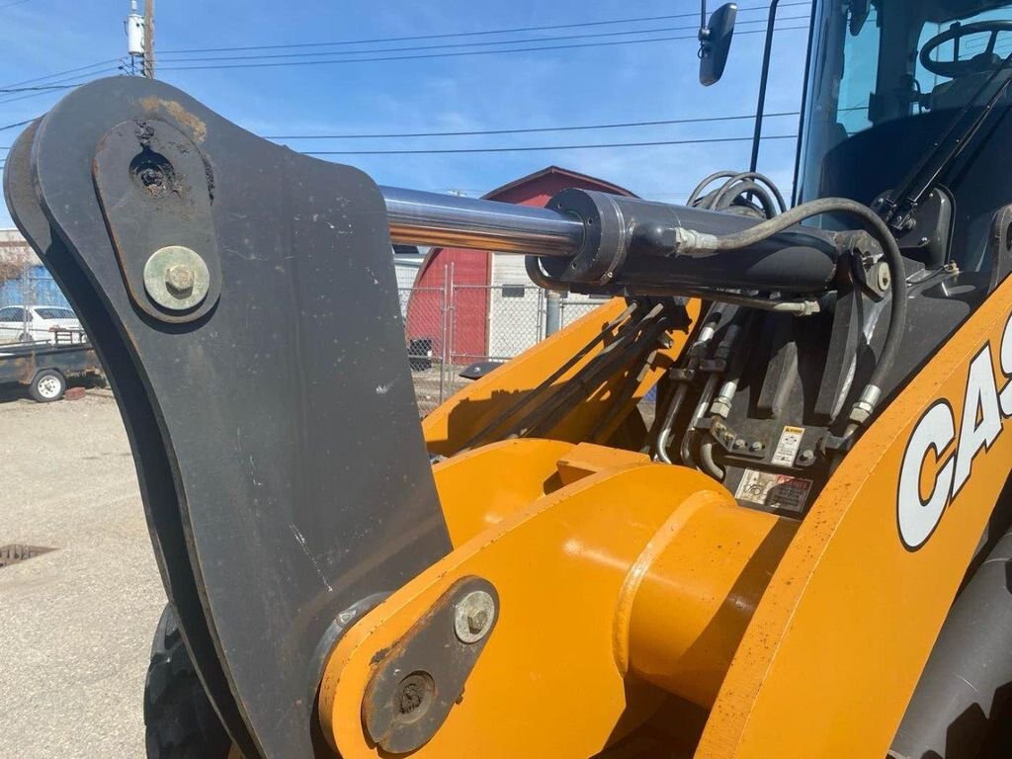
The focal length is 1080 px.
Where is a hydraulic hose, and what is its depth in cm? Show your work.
Location: (891, 262)
Edges: (799, 206), (893, 362)
Apparent span = √((893 − 799)² + (362 − 206)²) = 182 px
Real span ≈ 47.1 cm
Depth = focal length × real span ÷ apparent span = 1080 × 47.1 ÷ 182 = 279.5 cm
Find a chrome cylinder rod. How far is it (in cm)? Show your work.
Location: (478, 223)
Edges: (387, 211), (582, 238)
Apparent span = √((582 − 387)² + (238 − 211)²) = 197 px
Real span ≈ 42.1 cm
Depth = focal length × real span ÷ apparent span = 1080 × 42.1 ÷ 197 = 230.8 cm
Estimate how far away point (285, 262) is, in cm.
197.6
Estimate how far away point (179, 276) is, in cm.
183.6
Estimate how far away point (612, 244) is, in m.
2.431
